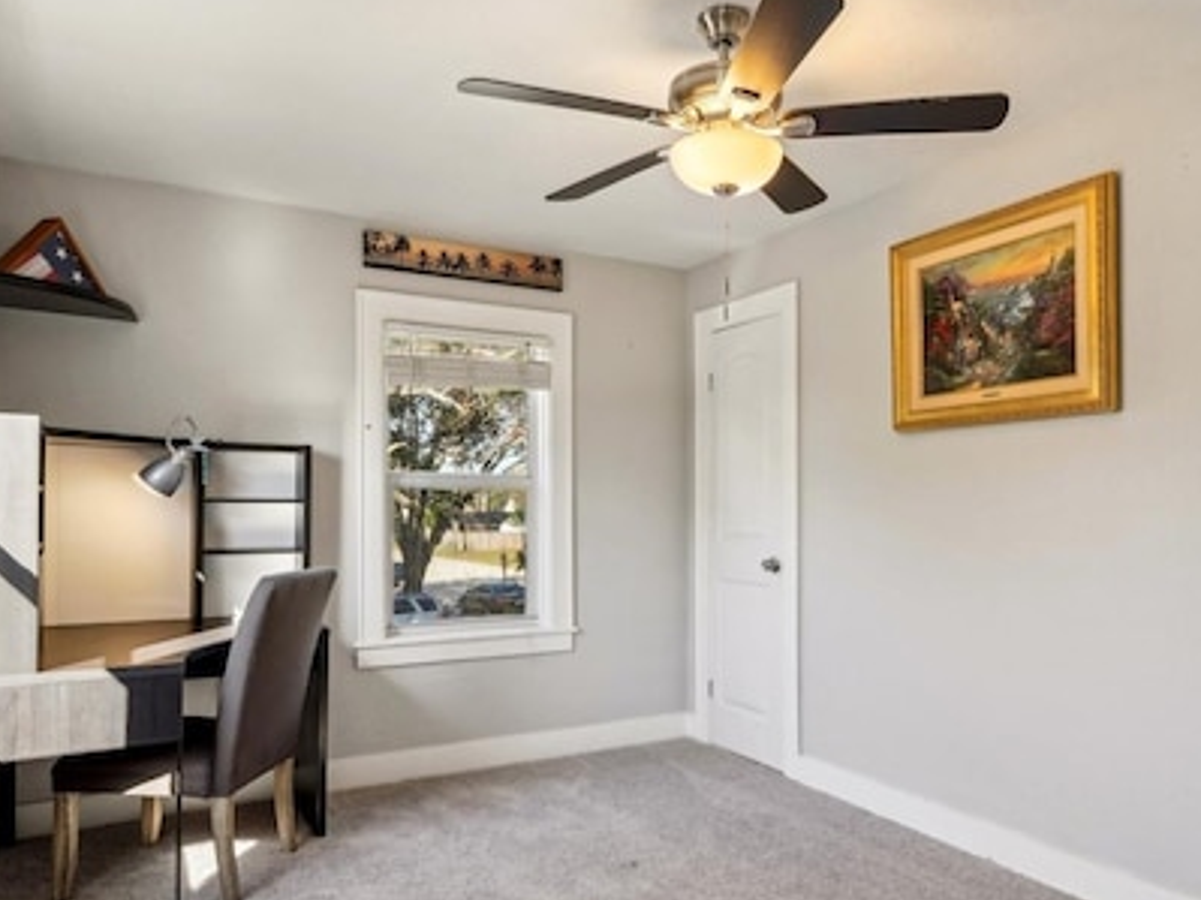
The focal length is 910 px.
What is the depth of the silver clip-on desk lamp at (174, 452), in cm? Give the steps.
Edges: (198, 424), (148, 490)
Real size ≈ 29.1 cm
Size in the image = √((198 − 148)² + (490 − 424)²) = 83 px
Depth = focal length × real size ÷ size in the image = 910 × 29.1 ÷ 83 = 319.0 cm
